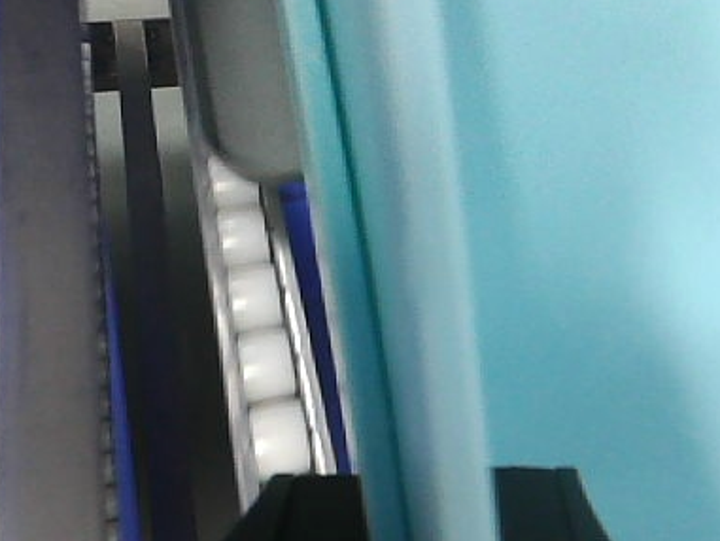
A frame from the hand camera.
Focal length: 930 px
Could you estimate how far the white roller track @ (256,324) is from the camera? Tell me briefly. Estimated at 40.8 centimetres.
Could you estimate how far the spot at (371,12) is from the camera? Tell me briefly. Estimated at 8.1 centimetres.
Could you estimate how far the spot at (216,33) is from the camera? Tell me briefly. Estimated at 50.1 centimetres.
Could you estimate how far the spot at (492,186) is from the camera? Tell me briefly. Estimated at 20.1 centimetres.
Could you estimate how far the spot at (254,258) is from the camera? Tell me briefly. Estimated at 42.5 centimetres.
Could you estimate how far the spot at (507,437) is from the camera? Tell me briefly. Estimated at 21.3 centimetres.
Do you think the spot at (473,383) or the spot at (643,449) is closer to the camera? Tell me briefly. the spot at (473,383)
